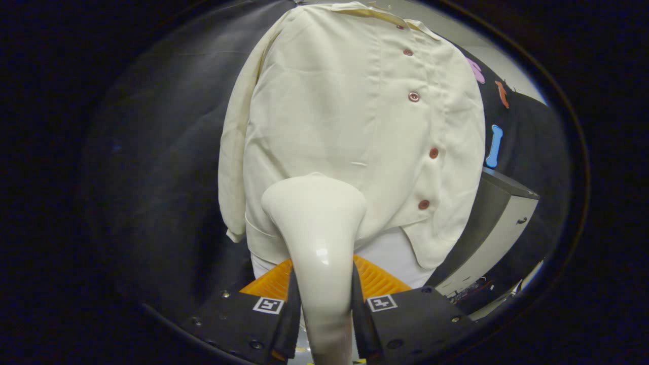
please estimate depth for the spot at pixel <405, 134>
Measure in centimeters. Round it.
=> 16
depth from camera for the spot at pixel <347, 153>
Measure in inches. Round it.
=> 6
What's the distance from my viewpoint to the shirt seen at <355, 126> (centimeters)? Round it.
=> 15
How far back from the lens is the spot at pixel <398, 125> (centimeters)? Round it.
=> 15
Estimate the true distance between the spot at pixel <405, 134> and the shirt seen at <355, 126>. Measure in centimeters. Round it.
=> 6
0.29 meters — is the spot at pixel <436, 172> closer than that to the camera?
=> Yes
